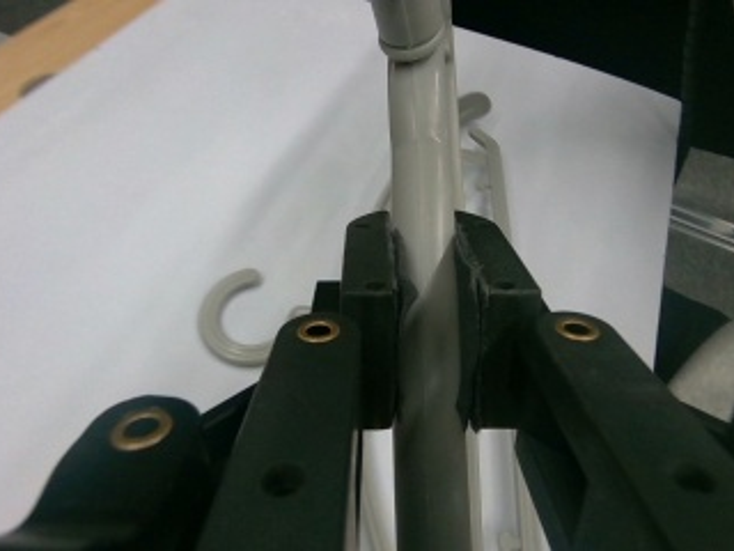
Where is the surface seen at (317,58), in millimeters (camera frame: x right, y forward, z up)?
(-45, 460, 200)

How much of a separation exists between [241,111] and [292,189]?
0.097 metres

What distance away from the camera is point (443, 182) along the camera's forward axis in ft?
0.351

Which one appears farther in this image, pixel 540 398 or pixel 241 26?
pixel 241 26

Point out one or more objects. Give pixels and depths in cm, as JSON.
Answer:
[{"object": "grey bar", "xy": [425, 173], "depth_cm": 10.7}]

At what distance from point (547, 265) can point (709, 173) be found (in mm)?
1440

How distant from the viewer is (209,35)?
46.9 centimetres

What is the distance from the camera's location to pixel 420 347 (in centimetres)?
9.4

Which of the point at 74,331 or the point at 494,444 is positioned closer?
the point at 494,444

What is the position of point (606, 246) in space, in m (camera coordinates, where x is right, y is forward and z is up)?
(0.175, 0.357, 0.021)

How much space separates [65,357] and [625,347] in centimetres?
29.9

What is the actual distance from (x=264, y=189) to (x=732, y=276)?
1.317 metres

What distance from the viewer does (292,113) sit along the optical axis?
0.416 meters

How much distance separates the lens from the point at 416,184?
10.6 centimetres

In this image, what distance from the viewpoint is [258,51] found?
0.460 meters

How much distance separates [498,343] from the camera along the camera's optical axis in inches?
3.31

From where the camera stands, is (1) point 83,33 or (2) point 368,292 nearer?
(2) point 368,292

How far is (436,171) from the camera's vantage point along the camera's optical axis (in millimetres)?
107
